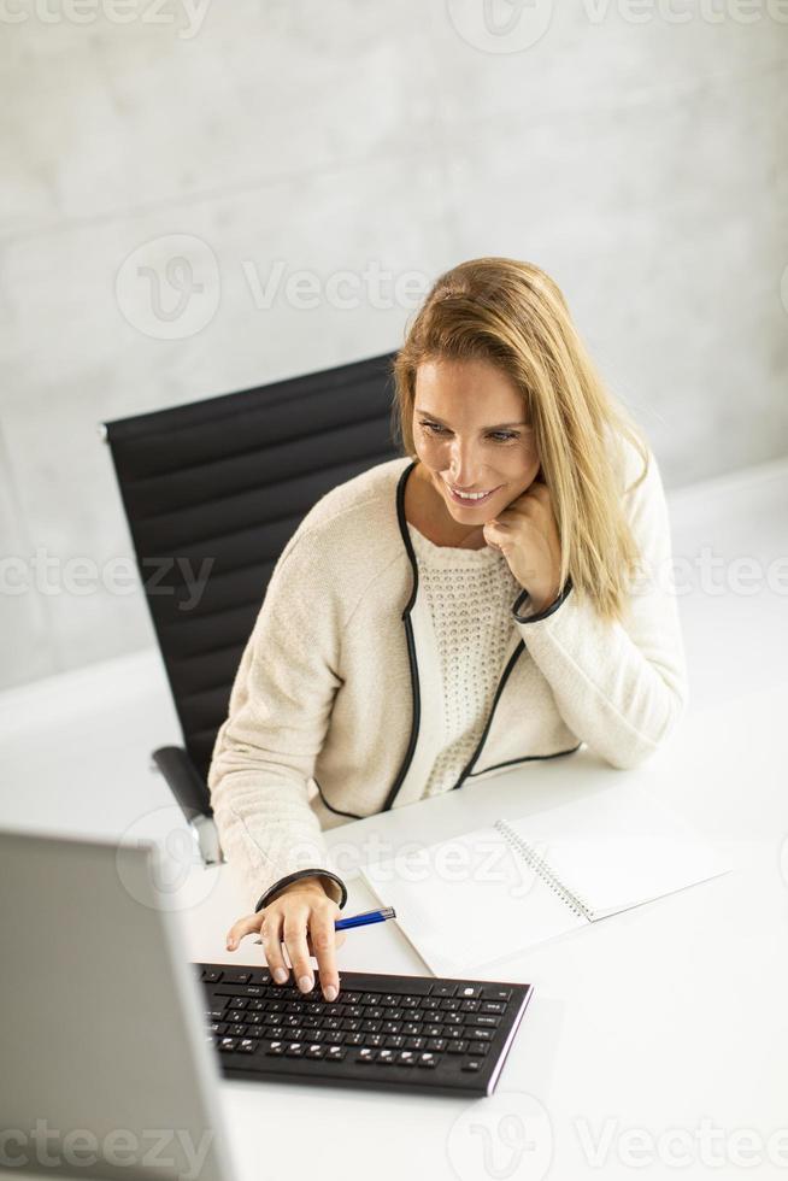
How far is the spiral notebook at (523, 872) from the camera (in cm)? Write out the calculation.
Edges: (399, 928), (689, 825)
Actual size ~ 31.4 cm
Size in the image = sqrt((689 - 399)**2 + (928 - 825)**2) = 308 px
Focal length ~ 1330 px
Distance from the camera = focal length * actual size / size in the image = 1330 * 31.4 / 308 = 135.6 cm
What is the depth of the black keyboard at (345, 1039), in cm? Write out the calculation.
Edges: (208, 1017), (514, 1041)
Actual size ~ 26.9 cm
Size in the image = sqrt((514 - 208)**2 + (1041 - 1017)**2) = 307 px
Distance from the camera = focal length * actual size / size in the image = 1330 * 26.9 / 307 = 116.5 cm
